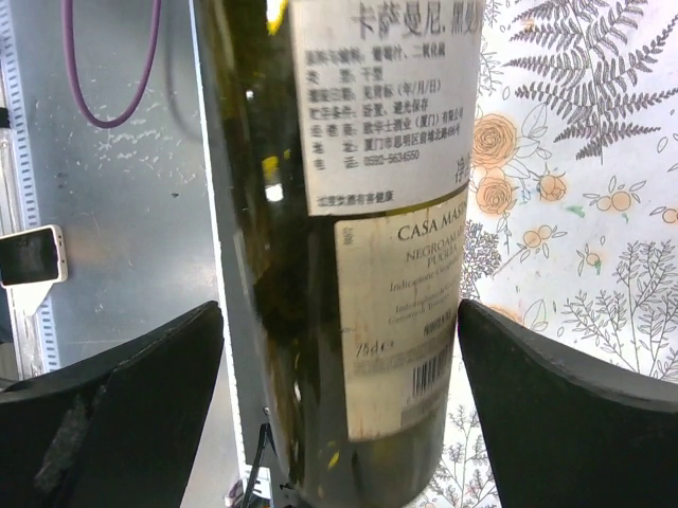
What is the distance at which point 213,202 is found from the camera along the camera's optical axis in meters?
0.439

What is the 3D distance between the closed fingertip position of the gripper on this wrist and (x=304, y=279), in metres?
0.046

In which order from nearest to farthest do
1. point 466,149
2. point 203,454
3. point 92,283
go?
1. point 466,149
2. point 203,454
3. point 92,283

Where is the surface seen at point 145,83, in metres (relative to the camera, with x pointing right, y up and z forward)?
(-0.211, 0.188, 0.440)

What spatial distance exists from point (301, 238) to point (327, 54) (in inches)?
1.62

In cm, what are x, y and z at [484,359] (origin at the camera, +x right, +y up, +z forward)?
(4.2, -3.0, 12.3)

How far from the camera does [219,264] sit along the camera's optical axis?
1.456 feet

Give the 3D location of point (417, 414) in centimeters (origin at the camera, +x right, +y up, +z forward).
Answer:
(2.5, -5.2, 13.8)

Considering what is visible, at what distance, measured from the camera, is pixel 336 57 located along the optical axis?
0.273ft

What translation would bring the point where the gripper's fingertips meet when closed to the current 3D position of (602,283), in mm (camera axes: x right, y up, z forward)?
(184, 2, 140)

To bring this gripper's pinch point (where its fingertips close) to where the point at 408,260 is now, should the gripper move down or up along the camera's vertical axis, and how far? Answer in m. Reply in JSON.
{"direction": "up", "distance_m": 0.019}

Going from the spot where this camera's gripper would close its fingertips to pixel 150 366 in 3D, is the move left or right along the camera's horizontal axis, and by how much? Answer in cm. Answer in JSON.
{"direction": "left", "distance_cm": 4.2}

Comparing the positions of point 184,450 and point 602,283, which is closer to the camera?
point 184,450

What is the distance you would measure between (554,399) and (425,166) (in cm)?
5.7

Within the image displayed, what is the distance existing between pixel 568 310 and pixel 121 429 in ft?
0.991

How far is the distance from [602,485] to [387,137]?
77 millimetres

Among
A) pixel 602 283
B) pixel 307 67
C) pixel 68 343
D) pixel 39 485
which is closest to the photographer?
pixel 39 485

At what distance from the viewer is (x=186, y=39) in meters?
0.436

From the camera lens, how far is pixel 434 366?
0.440 feet

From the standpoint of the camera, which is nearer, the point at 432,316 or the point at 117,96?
the point at 432,316

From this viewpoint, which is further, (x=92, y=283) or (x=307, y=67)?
(x=92, y=283)

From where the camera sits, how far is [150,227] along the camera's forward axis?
0.488 m

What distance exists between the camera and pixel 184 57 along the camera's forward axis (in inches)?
17.30

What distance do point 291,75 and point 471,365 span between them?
102 mm

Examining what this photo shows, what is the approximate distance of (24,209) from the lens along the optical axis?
611 mm

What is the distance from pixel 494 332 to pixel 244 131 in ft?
0.273

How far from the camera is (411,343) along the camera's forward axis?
122 mm
